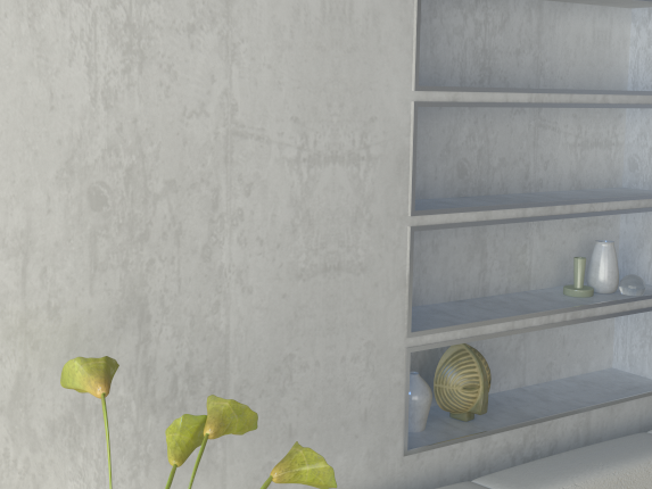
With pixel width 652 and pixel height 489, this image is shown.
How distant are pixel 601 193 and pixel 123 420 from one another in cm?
139

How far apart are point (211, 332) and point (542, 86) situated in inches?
45.7

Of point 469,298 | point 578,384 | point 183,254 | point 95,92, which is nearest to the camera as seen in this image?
point 95,92

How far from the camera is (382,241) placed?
201cm

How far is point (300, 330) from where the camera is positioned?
192 cm

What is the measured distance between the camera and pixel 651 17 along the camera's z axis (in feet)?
8.58

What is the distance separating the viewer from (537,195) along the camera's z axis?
2.48 m

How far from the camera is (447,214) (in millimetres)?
2097

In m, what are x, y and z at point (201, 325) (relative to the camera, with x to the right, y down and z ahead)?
(-0.22, 0.14, 1.80)

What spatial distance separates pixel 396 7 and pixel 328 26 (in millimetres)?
168

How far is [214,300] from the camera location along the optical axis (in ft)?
5.92

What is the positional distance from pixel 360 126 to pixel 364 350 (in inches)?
17.6

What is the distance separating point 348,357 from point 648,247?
42.6 inches

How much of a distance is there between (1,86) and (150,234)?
1.15 ft

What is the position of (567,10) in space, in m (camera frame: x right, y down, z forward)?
(0.61, -0.59, 2.52)

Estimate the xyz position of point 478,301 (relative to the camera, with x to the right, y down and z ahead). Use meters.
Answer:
(0.37, 0.14, 2.43)

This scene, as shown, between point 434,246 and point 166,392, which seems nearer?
point 166,392

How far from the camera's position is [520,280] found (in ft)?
8.39

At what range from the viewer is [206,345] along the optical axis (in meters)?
1.81

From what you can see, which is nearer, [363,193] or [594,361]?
[363,193]

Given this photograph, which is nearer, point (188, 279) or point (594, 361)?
point (188, 279)

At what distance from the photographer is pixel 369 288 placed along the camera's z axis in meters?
2.00

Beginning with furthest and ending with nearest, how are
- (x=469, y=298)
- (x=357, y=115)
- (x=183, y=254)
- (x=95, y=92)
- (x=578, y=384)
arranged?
(x=578, y=384) > (x=469, y=298) > (x=357, y=115) > (x=183, y=254) > (x=95, y=92)
